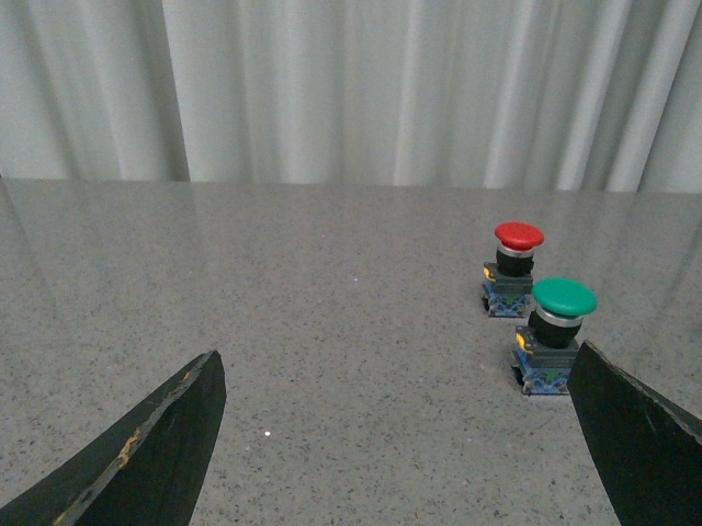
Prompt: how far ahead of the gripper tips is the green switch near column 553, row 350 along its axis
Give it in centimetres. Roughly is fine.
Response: 14

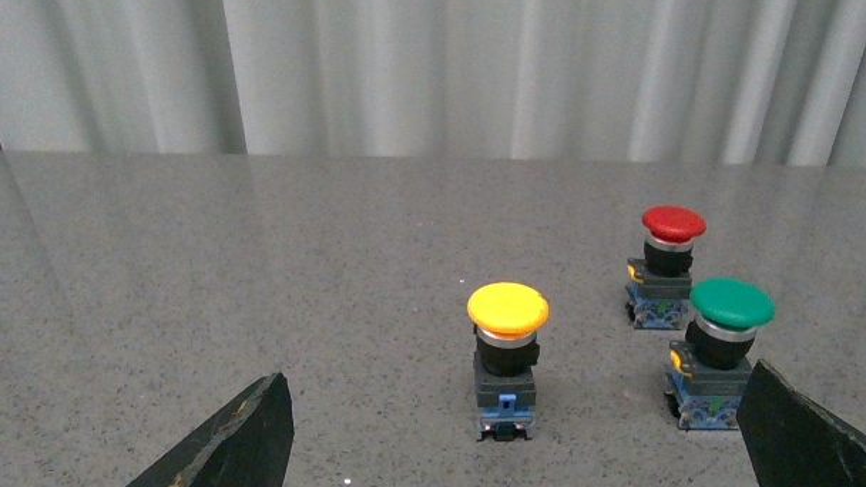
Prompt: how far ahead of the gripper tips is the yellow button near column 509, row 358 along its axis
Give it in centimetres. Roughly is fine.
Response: 13

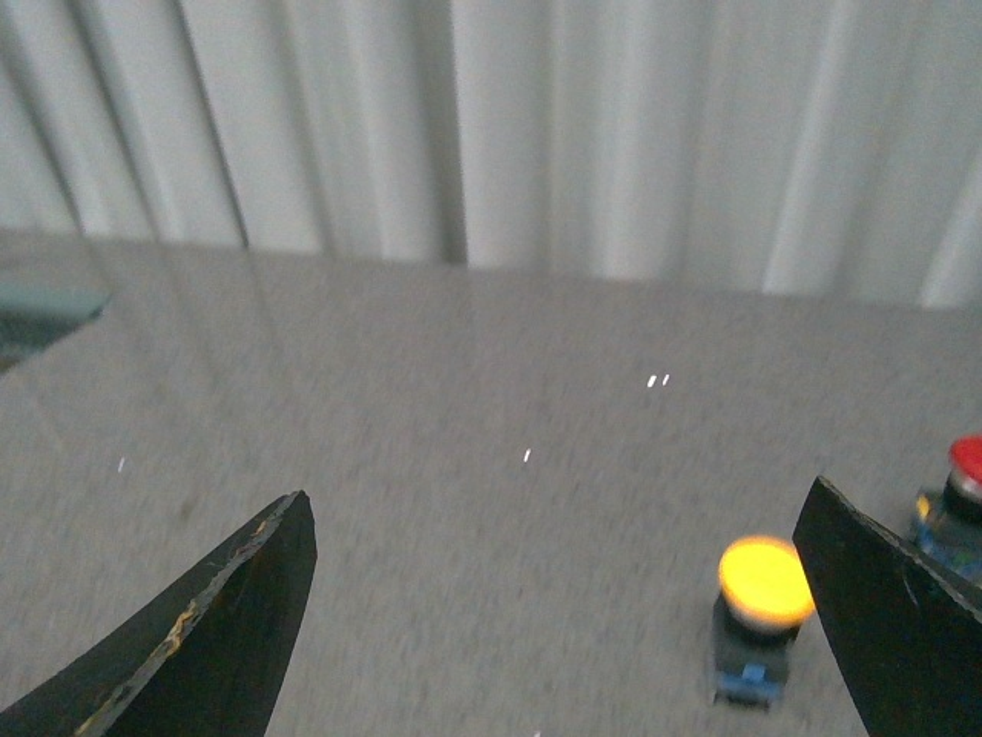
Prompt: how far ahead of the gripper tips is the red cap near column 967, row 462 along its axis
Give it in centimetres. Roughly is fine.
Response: 14

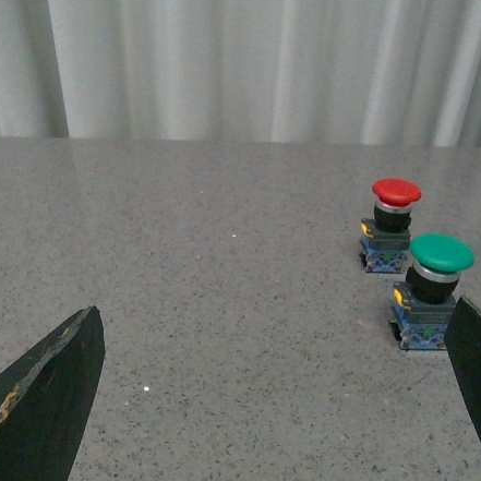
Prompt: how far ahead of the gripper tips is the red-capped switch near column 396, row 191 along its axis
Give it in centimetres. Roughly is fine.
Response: 24

